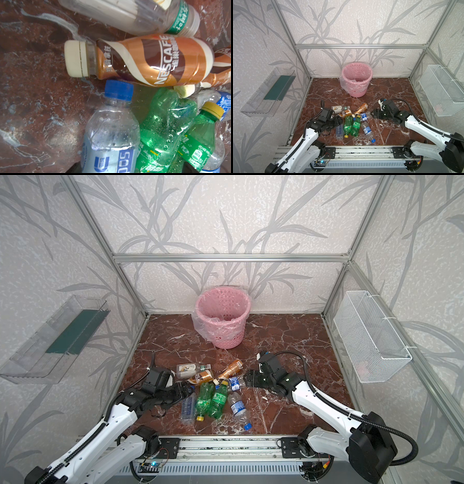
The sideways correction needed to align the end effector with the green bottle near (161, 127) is four centimetres to the right.
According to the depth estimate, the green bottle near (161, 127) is fifteen centimetres from the camera.
